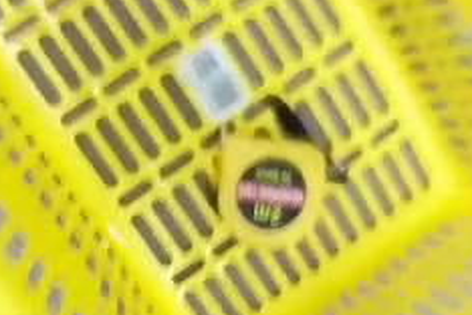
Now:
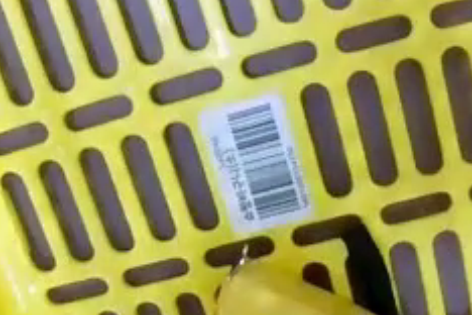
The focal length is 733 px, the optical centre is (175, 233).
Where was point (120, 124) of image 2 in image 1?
[135, 85]
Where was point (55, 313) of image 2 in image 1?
[125, 213]
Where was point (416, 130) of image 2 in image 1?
[284, 39]
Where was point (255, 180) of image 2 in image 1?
[214, 92]
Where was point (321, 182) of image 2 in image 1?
[247, 82]
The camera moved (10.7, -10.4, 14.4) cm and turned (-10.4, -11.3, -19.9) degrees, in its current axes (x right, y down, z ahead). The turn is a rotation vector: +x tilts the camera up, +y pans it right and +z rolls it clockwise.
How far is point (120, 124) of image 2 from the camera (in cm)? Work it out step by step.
Match in image 1: (135, 85)
Lens distortion: small
Corrected for the turn = (135, 85) rotated by (10.4, 11.3, 19.9) degrees = (361, -41)
Shift in x = 361 - 120 = 241 px
Pixels from centre = 361 - 175 = 186 px
Depth = (focal length · move right - pixels from centre · move ahead) / shift = (733 · 10.7 - 186 · 14.4) / 241 = (7843.1 - 2678.4) / 241 = 5164.7 / 241 = 21.4 cm
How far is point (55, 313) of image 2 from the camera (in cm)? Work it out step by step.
Match in image 1: (125, 213)
Lens distortion: small
Corrected for the turn = (125, 213) rotated by (10.4, 11.3, 19.9) degrees = (302, 88)
Shift in x = 302 - 55 = 247 px
Pixels from centre = 302 - 175 = 127 px
Depth = (focal length · move right - pixels from centre · move ahead) / shift = (733 · 10.7 - 127 · 14.4) / 247 = (7843.1 - 1828.8) / 247 = 6014.3 / 247 = 24.3 cm
